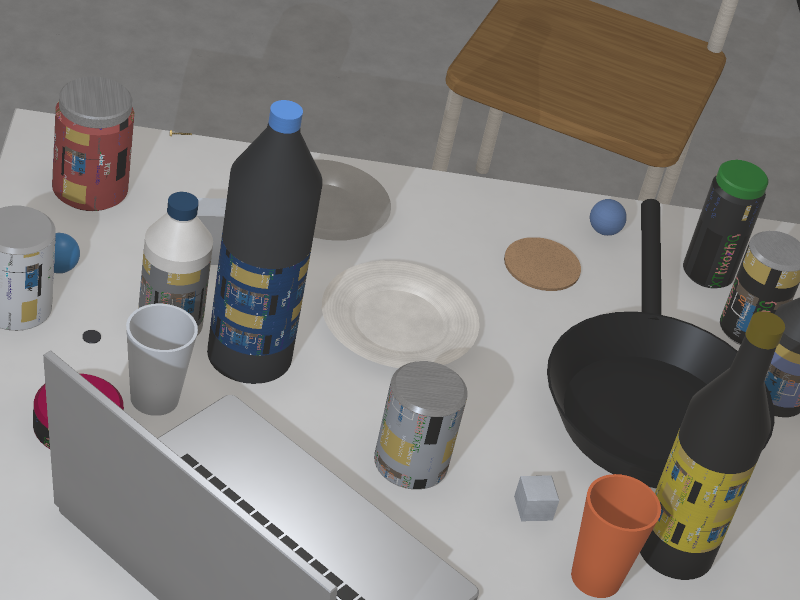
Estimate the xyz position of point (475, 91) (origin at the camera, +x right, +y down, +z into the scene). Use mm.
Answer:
(133, -368, 3140)

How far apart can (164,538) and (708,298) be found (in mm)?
786

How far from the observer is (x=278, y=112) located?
64.09 inches

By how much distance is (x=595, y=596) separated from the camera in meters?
1.67

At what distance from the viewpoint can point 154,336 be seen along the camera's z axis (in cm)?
174.6

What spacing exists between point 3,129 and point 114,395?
6.500ft

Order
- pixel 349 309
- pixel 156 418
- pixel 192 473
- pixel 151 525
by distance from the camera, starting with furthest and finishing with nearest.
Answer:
pixel 349 309
pixel 156 418
pixel 151 525
pixel 192 473

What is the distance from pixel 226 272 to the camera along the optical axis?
68.05 inches

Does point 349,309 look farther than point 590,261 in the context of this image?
No

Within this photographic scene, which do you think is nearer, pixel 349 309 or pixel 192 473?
pixel 192 473

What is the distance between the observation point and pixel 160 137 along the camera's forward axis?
208.3 cm

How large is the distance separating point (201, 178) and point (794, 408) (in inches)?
27.96

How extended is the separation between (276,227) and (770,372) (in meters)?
0.56

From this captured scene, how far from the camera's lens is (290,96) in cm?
382.1

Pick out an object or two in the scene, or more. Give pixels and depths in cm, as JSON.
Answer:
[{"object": "bottle", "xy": [265, 251], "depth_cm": 168.8}]

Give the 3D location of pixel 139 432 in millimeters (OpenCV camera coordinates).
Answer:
(-211, 107, 1439)

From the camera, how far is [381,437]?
1718mm

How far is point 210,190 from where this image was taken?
2.02 m
